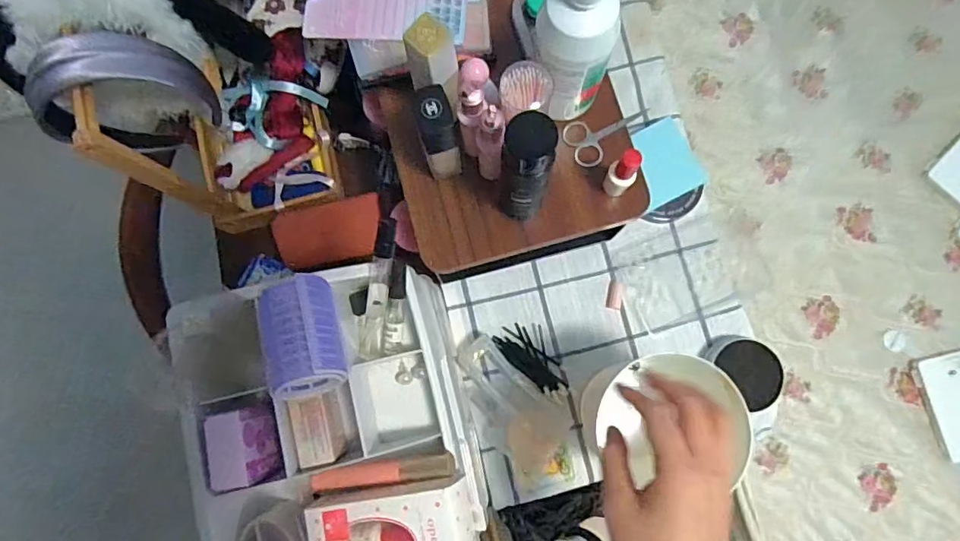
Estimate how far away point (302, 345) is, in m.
0.325
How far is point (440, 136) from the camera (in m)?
0.431
